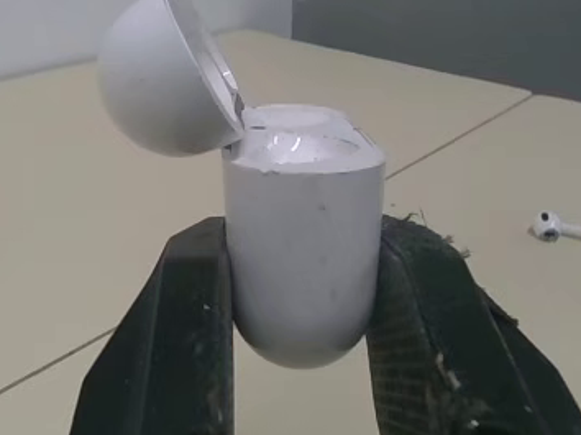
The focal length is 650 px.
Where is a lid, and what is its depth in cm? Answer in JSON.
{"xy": [166, 77], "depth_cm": 7.4}
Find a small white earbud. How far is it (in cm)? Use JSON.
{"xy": [548, 228], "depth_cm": 34.6}
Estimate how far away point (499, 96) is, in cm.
61.4
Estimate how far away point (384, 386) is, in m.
0.08
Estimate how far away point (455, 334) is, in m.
0.07
